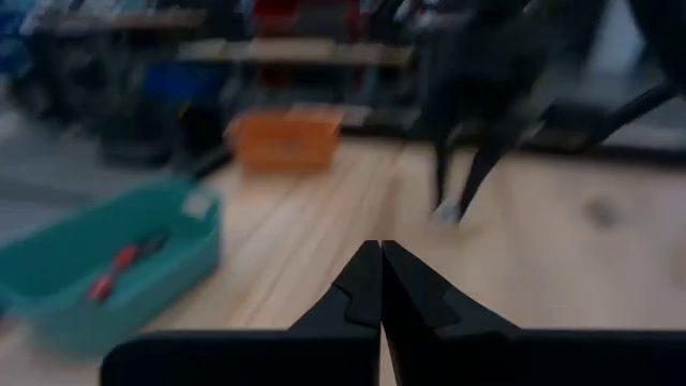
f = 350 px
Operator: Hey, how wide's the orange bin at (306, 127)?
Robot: 15.1 centimeters.
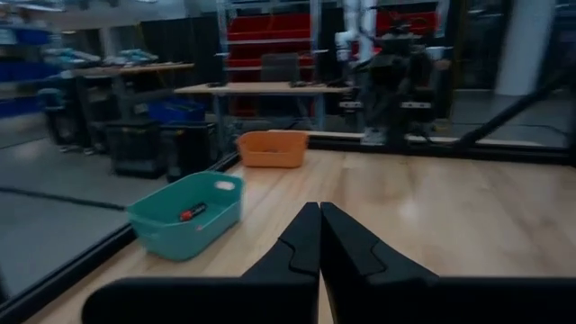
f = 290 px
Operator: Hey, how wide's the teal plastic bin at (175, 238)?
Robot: 15.6 centimeters.
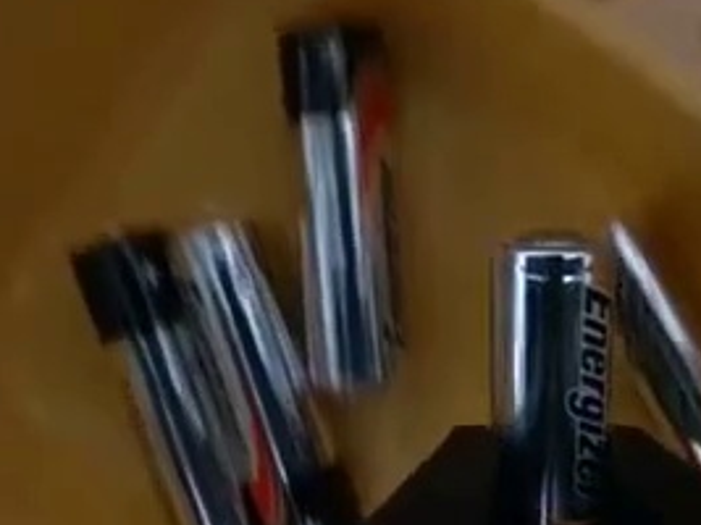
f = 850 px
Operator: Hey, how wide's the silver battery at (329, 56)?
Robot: 1.2 centimeters.
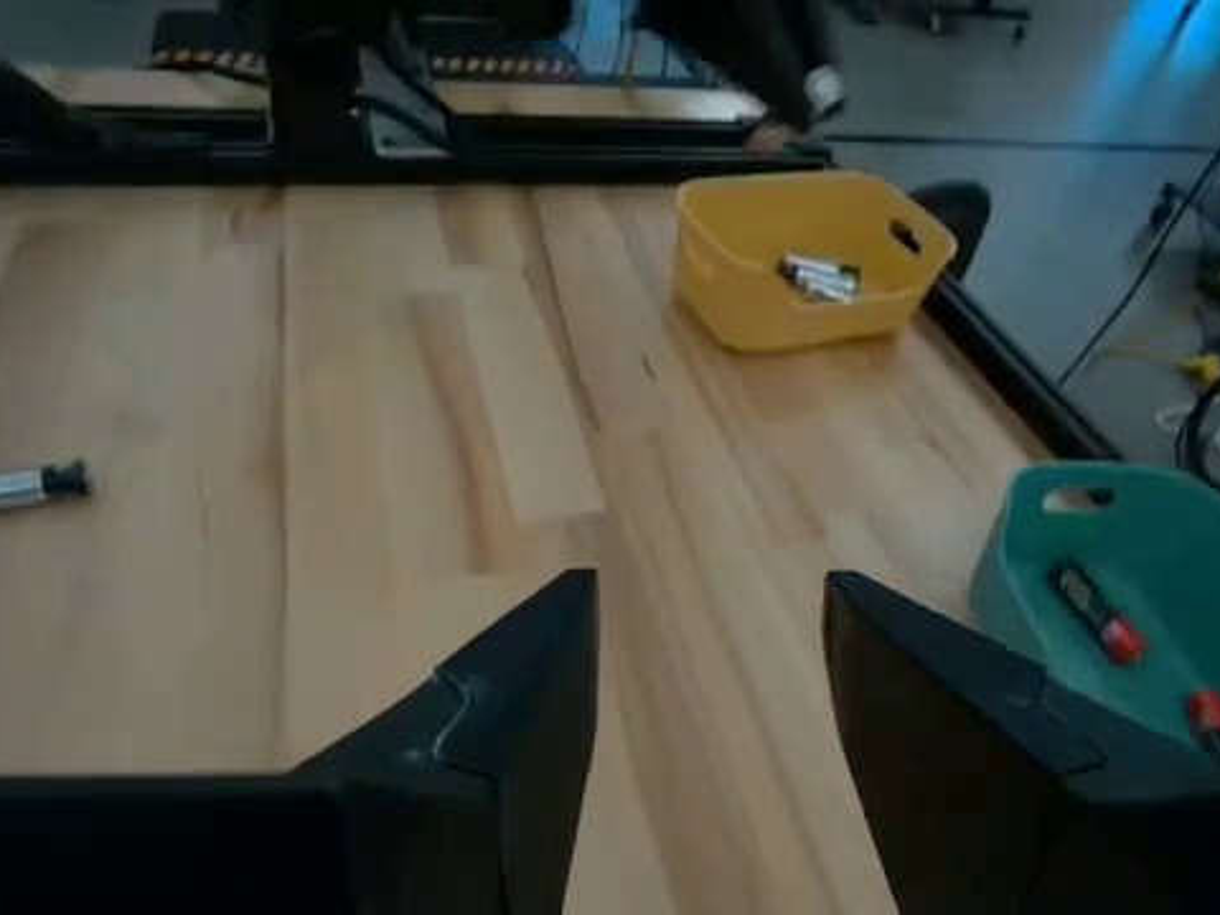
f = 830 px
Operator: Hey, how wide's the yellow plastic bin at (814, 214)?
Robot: 16.4 centimeters.
